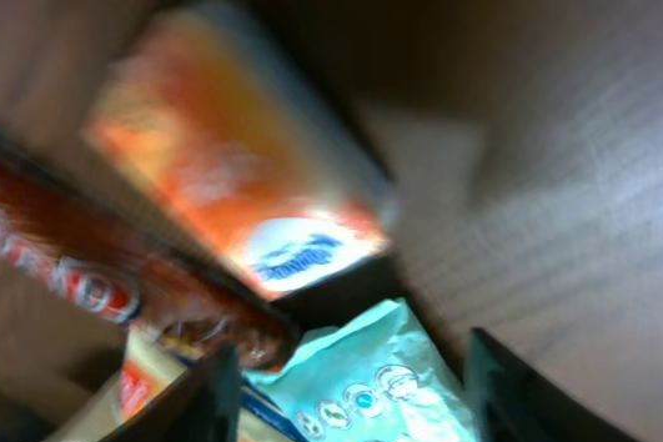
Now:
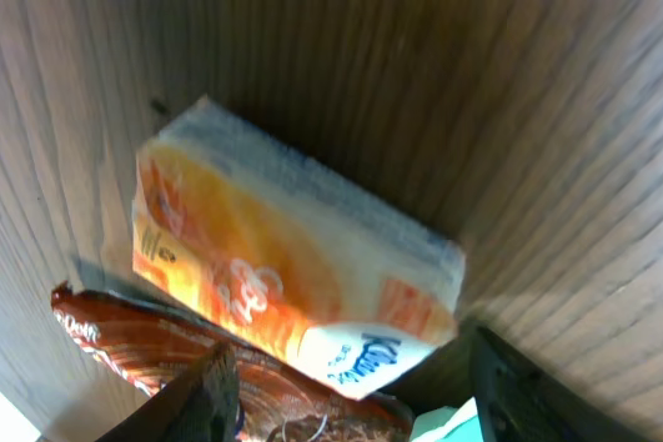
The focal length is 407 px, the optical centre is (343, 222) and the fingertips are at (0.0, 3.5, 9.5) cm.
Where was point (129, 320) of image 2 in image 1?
[30, 184]
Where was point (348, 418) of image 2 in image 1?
[245, 324]
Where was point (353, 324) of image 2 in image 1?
[309, 222]
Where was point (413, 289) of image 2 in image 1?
[365, 205]
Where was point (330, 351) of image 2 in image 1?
[273, 245]
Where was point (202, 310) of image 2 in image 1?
[151, 187]
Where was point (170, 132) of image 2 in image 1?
[196, 12]
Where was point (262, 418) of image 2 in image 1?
[162, 308]
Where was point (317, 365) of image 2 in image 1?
[253, 257]
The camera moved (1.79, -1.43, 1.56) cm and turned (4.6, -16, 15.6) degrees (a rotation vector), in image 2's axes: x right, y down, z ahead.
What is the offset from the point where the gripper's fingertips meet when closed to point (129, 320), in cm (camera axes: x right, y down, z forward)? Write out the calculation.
Match in image 1: (30, 184)
Lens distortion: small
Without the rotation = (30, 184) rotated by (-4.6, 16, -15.6) degrees = (186, 279)
Shift in x = 186 - 129 = 57 px
Pixels from centre = 186 - 343 = -157 px
Depth = (focal length · move right - pixels from centre · move ahead) / shift = (407 · 1.79 - (-157) · 1.56) / 57 = (728.53 - (-244.92)) / 57 = 973.45 / 57 = 17.1 cm
Right of the camera = (x - centre x) · depth / focal length = (129 - 343) · 17.1 / 407 = -9.0 cm
Down from the camera = (y - centre y) · depth / focal length = (320 - 222) · 17.1 / 407 = 4.1 cm
From the fingertips = (right, down, depth) - fingertips = (-9.0, 4.1, 17.1) - (0.0, 3.5, 9.5) = (-9.0, 0.6, 7.6) cm
Would the fingertips close on that exact spot? no
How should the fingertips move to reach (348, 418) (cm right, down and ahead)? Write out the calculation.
Match in image 1: (245, 324)
Lens distortion: small
Without the rotation = (245, 324) rotated by (-4.6, 16, -15.6) degrees = (394, 365)
Shift in y = 365 - 418 = -53 px
Pixels from centre = 365 - 222 = 143 px
Depth = (focal length · move down - pixels from centre · move ahead) / shift = (407 · (-1.43) - 143 · 1.56) / (-53) = (-582.01 - 223.08) / (-53) = -805.09 / (-53) = 15.2 cm
Right of the camera = (x - centre x) · depth / focal length = (348 - 343) · 15.2 / 407 = 0.2 cm
Down from the camera = (y - centre y) · depth / focal length = (418 - 222) · 15.2 / 407 = 7.3 cm
From the fingertips = (right, down, depth) - fingertips = (0.2, 7.3, 15.2) - (0.0, 3.5, 9.5) = (0.2, 3.8, 5.7) cm
Would the fingertips close on that exact spot? no
